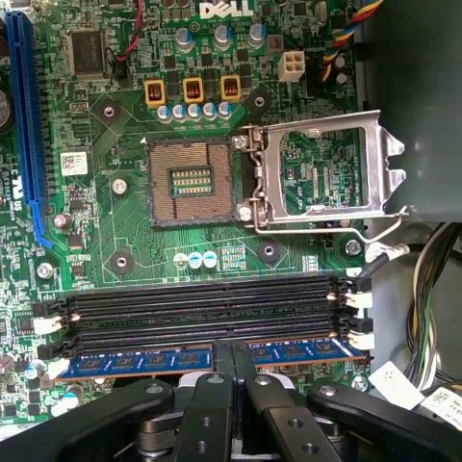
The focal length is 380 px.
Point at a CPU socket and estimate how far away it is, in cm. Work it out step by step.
Position in the image: (193, 179)
Opposite edges: (188, 140), (194, 223)
Span in the image = sqrt((194 - 188)**2 + (223 - 140)**2) = 83 px
Actual span ~ 4.1 cm
Depth = focal length * actual span / span in the image = 380 * 4.1 / 83 = 18.8 cm
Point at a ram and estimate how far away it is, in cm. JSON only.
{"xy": [298, 352], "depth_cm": 17.6}
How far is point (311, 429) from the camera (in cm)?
8.7
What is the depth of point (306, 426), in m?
0.09
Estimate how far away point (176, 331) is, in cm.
19.2
